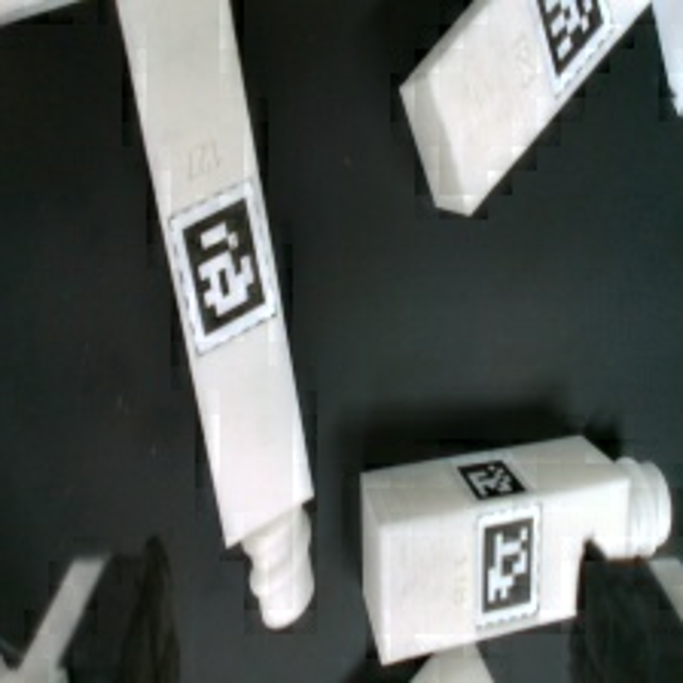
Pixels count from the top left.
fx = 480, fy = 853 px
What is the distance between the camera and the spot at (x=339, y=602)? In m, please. Approx. 0.205 m
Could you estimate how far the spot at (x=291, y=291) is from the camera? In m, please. Approx. 0.186 m
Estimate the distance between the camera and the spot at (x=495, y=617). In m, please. Approx. 0.184 m
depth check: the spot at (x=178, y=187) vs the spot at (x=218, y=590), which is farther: The spot at (x=218, y=590)
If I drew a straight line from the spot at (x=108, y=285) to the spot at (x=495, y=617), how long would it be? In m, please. Approx. 0.159 m
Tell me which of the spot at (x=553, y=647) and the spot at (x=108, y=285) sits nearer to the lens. The spot at (x=108, y=285)
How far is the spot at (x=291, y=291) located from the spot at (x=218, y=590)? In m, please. Approx. 0.074 m
